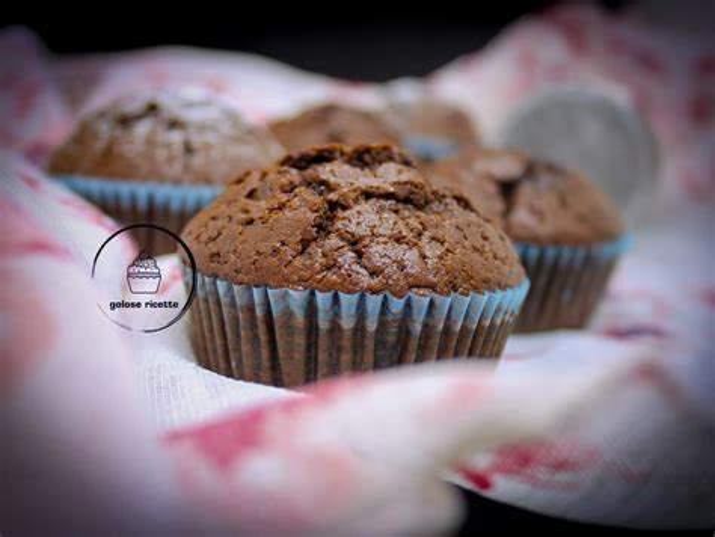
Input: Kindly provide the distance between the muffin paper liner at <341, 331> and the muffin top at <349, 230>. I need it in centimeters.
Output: About 2.1 centimeters.
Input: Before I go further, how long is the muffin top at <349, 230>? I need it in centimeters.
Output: About 6.5 centimeters.
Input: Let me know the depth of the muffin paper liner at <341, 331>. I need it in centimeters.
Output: About 25.9 centimeters.
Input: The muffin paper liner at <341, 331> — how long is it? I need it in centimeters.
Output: About 6.6 centimeters.
